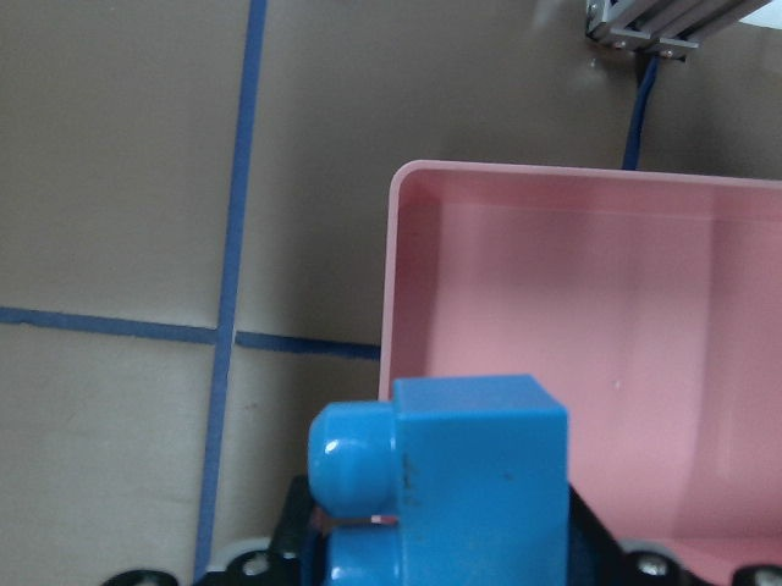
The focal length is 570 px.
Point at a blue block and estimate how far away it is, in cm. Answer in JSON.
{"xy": [471, 477], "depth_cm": 12.6}
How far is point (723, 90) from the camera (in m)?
0.350
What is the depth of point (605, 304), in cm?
35.5
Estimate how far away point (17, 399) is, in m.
0.337
